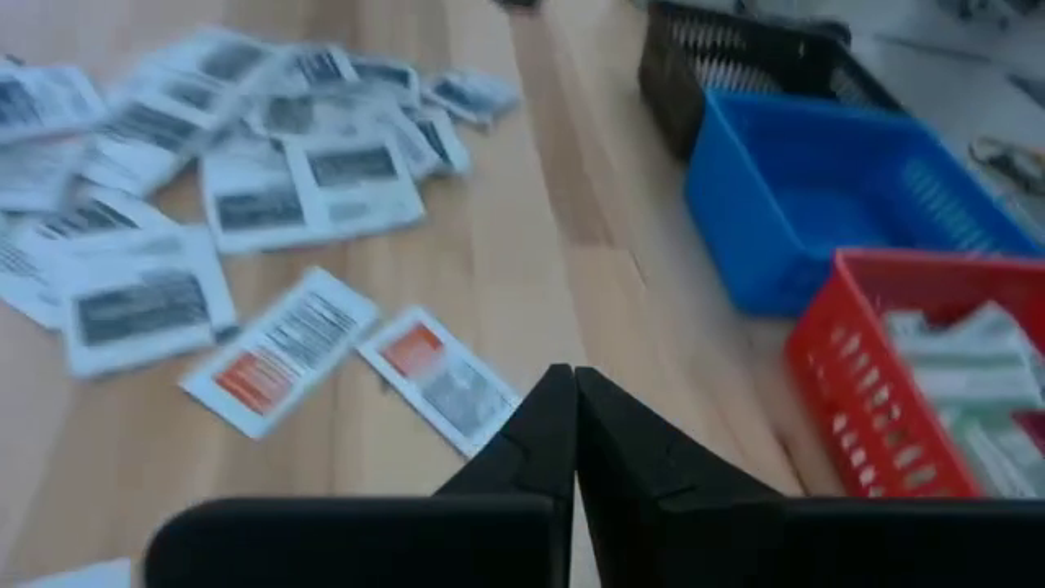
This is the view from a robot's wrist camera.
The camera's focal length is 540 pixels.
the white packet seen at 258,376 major axis length:
0.063 m.
point-to-point distance the blue bin seen at 818,177–the white packet seen at 258,376:
0.326 m.
